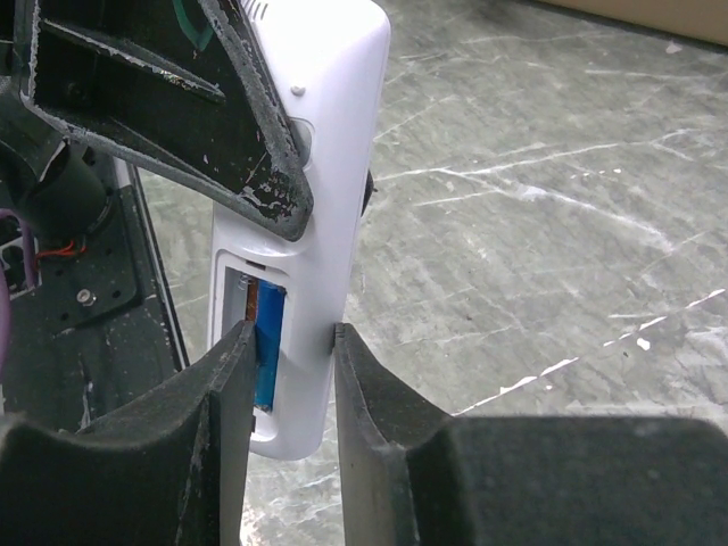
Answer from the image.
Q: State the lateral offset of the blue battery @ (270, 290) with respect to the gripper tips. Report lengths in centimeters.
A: left 0.7 cm
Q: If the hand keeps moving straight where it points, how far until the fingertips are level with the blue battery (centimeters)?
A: 0.5 cm
